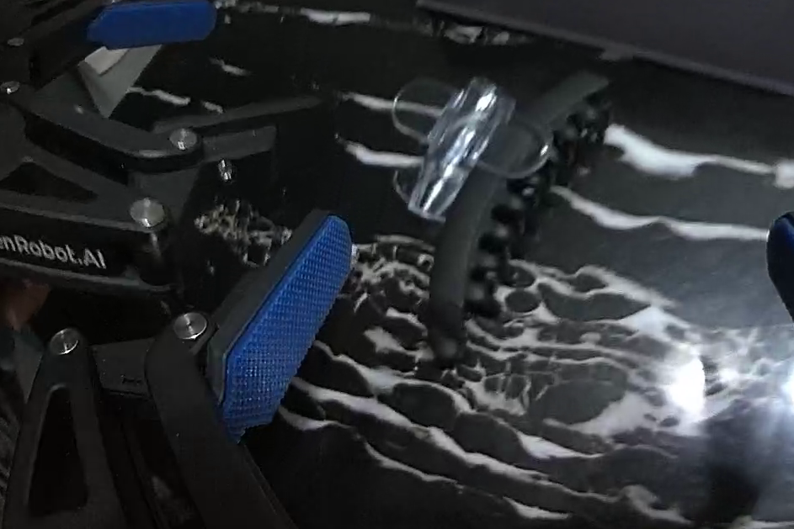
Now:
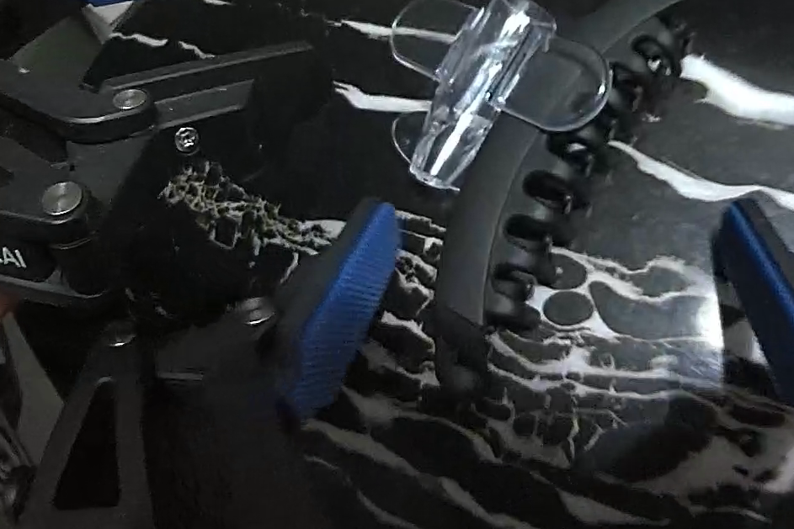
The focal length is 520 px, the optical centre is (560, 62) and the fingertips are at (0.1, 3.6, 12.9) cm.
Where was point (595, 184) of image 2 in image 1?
[541, 216]
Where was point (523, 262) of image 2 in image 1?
[491, 264]
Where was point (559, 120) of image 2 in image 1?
[515, 170]
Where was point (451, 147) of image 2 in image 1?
[438, 190]
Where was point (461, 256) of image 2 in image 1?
[448, 263]
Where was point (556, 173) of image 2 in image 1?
[513, 206]
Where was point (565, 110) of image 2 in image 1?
[520, 164]
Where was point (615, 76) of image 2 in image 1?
[555, 141]
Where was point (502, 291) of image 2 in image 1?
[476, 287]
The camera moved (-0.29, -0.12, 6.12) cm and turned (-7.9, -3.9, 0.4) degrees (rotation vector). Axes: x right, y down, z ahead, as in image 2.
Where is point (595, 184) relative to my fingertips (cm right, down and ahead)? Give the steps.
In image 1: (541, 216)
Lens distortion: too large to triangulate
Depth by eye ~ 14.0 cm
Right of the camera = (x - centre x) * depth / focal length = (595 - 560) * 14.0 / 520 = 0.9 cm
Down from the camera = (y - centre y) * depth / focal length = (184 - 62) * 14.0 / 520 = 3.3 cm
Offset = (right, down, depth) - fingertips = (0.9, 3.3, 14.0) - (0.1, 3.6, 12.9) = (0.8, -0.3, 1.1) cm
Would the fingertips close on that exact spot? maybe
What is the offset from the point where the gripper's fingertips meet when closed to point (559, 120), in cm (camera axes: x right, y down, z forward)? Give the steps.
In image 1: (515, 170)
Lens distortion: too large to triangulate
Depth by eye ~ 13.3 cm
Right of the camera = (x - centre x) * depth / focal length = (559 - 560) * 13.3 / 520 = 0.0 cm
Down from the camera = (y - centre y) * depth / focal length = (120 - 62) * 13.3 / 520 = 1.5 cm
Offset = (right, down, depth) - fingertips = (0.0, 1.5, 13.3) - (0.1, 3.6, 12.9) = (-0.1, -2.1, 0.4) cm
Would the fingertips close on that exact spot? no
